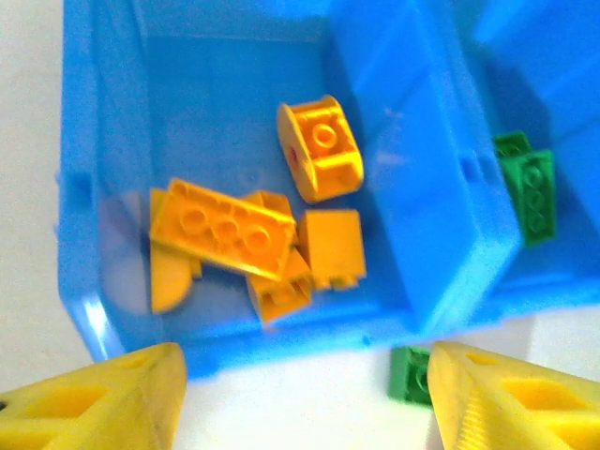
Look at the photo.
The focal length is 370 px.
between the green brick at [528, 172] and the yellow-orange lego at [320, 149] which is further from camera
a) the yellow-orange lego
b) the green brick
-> b) the green brick
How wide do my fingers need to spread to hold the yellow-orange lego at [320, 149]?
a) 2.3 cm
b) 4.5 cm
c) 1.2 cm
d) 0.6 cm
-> b) 4.5 cm
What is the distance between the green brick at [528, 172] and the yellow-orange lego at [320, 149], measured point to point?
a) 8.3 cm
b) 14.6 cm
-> b) 14.6 cm
